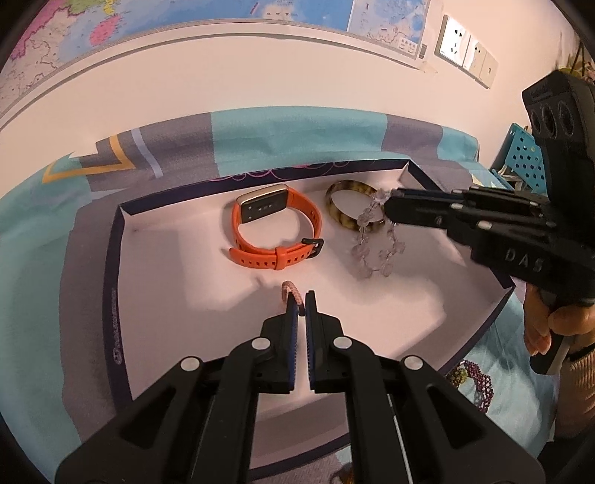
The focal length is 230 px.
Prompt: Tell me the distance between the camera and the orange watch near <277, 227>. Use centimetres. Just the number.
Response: 17.8

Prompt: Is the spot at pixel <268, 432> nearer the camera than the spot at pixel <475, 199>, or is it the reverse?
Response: spot at pixel <268, 432>

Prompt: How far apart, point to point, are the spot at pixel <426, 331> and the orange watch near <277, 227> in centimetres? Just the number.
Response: 13.9

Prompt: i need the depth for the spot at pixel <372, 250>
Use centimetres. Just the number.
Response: 17.3

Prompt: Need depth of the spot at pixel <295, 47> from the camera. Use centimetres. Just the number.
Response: 19.2

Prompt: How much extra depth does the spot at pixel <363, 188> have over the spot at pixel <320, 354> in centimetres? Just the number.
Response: 14.6

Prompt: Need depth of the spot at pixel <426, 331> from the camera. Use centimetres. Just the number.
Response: 13.9

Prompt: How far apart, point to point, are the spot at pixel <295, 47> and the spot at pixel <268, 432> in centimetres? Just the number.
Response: 33.8

